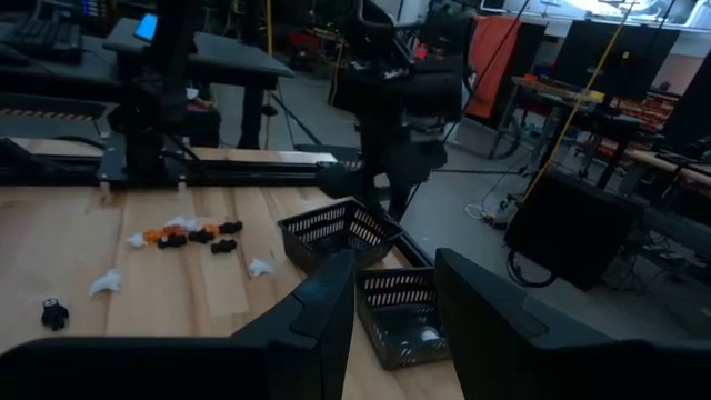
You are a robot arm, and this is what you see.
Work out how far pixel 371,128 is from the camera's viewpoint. about 455 millimeters
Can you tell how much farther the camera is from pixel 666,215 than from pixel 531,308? about 2003 millimeters
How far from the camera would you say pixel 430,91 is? about 419 millimeters
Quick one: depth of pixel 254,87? about 1042 millimeters
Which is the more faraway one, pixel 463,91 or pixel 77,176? pixel 77,176
